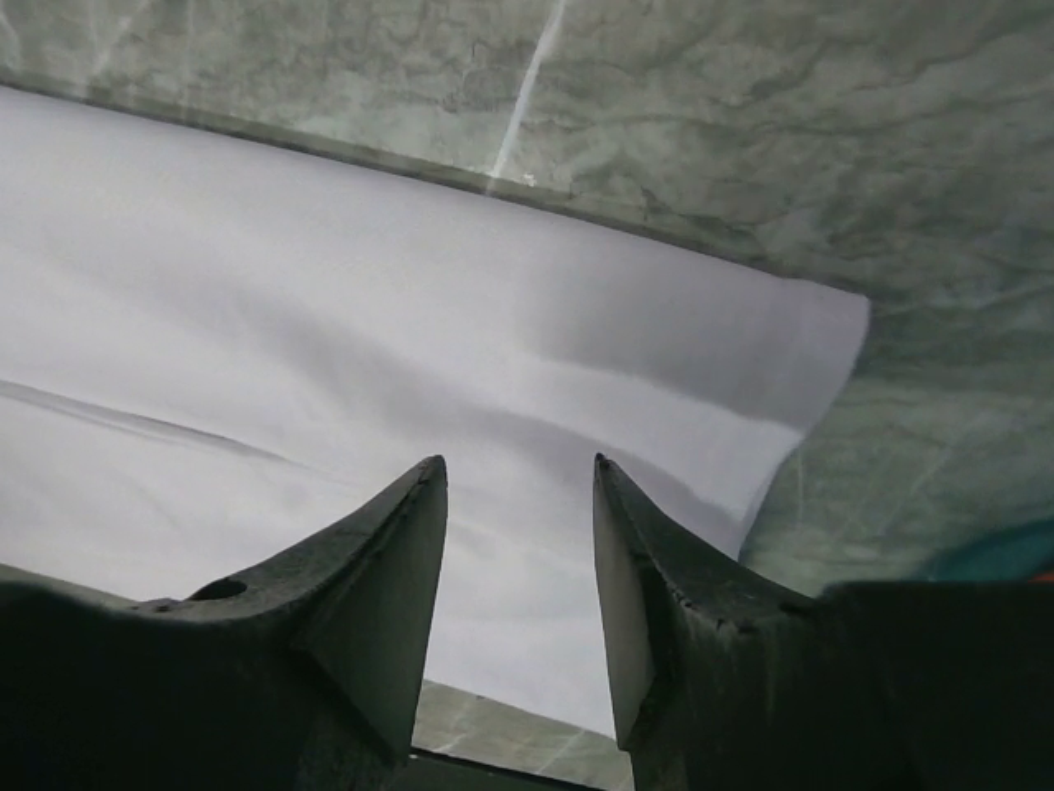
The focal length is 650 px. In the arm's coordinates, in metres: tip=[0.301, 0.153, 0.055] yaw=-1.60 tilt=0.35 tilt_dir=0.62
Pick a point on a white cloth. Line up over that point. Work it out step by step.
White cloth: pixel (247, 328)
Spot straight below the gripper: (554, 377)
Offset right in the picture ≈ -0.097 m
Offset up in the picture ≈ 0.004 m
Picture right, in the arm's axes = (cos(yaw), sin(yaw)) = (cos(-1.60), sin(-1.60)) = (-0.029, -1.000)
Picture up, in the arm's axes = (-sin(yaw), cos(yaw)) = (1.000, -0.029)
Move = offset right × picture right + offset up × picture up = -0.097 × (-0.029, -1.000) + 0.004 × (1.000, -0.029) = (0.007, 0.097) m
New position = tip + move = (0.301, 0.153) + (0.007, 0.097) = (0.308, 0.250) m
Distance to move = √(0.007² + 0.097²) = 0.097 m
Lined up before the move (within 0.02 m)? 0.097 ≥ 0.02, so no
